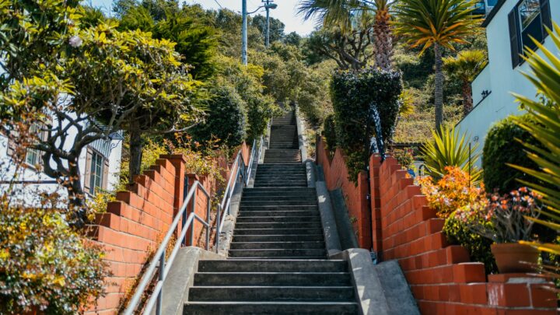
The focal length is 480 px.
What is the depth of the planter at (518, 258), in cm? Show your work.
Endpoints: (492, 254), (539, 252)
Real span ≈ 32.3 cm
Apparent span = √((539 − 492)² + (254 − 252)²) = 47 px
Distance = focal length × real span / apparent span = 480 × 32.3 / 47 = 329.9 cm
